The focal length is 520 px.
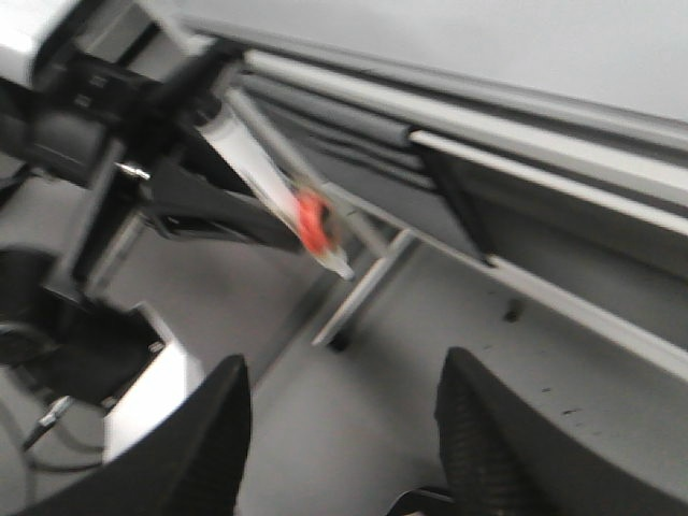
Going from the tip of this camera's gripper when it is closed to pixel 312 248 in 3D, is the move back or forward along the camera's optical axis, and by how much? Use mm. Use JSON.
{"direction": "forward", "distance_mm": 121}

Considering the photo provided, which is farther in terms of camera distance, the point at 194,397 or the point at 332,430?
the point at 332,430

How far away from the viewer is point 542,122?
1.213 feet

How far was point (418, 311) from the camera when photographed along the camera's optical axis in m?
1.280

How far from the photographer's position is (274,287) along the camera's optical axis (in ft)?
4.144

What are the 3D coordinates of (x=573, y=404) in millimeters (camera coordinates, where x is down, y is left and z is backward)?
(299, -425, -1003)

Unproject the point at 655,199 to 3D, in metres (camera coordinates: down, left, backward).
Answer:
(-0.032, -0.207, -0.359)

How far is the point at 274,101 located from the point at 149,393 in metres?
0.436

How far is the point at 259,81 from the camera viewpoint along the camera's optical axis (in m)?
0.733

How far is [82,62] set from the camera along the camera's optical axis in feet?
0.811

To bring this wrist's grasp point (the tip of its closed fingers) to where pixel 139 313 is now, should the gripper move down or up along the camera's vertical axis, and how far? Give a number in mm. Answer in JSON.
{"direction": "down", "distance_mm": 35}

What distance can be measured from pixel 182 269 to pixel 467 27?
87.1 cm

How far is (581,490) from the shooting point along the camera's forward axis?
0.210 ft

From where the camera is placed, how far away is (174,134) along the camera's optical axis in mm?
260

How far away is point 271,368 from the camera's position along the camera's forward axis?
1.380m

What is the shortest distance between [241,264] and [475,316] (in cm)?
54.1

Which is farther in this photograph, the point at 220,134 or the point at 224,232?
the point at 224,232

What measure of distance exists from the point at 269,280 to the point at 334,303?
0.222m

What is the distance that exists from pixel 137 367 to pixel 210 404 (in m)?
0.465

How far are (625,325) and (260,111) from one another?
607 mm

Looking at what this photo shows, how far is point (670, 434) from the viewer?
2.958ft

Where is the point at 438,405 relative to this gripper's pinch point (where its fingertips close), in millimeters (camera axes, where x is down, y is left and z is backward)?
(4, -19, 0)

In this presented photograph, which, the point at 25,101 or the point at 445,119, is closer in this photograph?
the point at 25,101

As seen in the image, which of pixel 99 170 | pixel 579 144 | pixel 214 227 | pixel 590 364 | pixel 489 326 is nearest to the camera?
pixel 99 170

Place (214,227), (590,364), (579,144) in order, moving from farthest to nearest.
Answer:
(590,364)
(579,144)
(214,227)

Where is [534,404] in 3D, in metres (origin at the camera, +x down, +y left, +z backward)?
(0.310, -0.366, -1.040)

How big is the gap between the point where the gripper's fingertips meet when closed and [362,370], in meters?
1.192
